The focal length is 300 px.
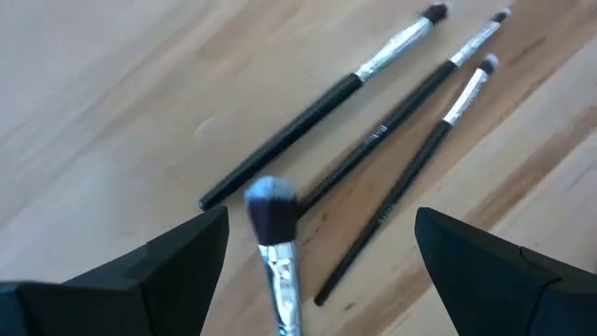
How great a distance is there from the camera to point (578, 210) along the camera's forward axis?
0.17 meters

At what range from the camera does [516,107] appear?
151mm

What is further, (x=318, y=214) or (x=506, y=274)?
(x=318, y=214)

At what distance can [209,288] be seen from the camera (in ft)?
0.29

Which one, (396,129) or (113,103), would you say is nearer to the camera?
(113,103)

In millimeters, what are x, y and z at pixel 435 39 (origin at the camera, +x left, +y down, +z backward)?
(-60, -59, -134)

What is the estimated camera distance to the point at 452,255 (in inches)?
3.37

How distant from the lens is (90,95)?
107mm

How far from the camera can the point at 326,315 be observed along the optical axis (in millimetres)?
146

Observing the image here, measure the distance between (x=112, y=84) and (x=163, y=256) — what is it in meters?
0.08

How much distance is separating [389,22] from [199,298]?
126 millimetres

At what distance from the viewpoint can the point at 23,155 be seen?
4.17 inches

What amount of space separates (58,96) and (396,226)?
0.486 feet

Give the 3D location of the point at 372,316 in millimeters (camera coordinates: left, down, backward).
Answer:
(-36, 74, -152)

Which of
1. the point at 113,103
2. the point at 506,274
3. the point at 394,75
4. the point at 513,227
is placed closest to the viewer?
the point at 506,274

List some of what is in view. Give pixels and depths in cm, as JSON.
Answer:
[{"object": "dark-bristled brush", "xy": [273, 215], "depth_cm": 11.9}]

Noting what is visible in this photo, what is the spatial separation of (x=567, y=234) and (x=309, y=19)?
0.620ft

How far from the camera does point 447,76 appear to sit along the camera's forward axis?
0.14 metres
